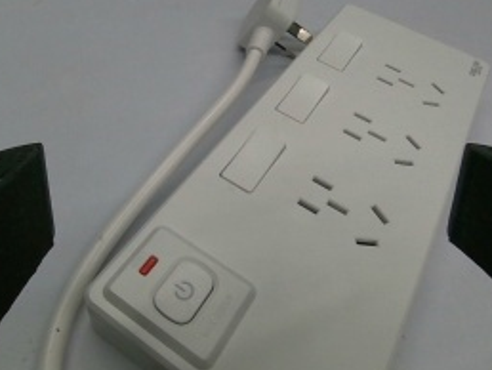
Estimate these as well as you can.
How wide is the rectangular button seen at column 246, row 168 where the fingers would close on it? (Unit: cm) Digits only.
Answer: 1.3
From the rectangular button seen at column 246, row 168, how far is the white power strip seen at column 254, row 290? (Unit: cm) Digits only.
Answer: 4.7
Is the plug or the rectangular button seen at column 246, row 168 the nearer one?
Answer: rectangular button
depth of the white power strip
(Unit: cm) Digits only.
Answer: 13.0
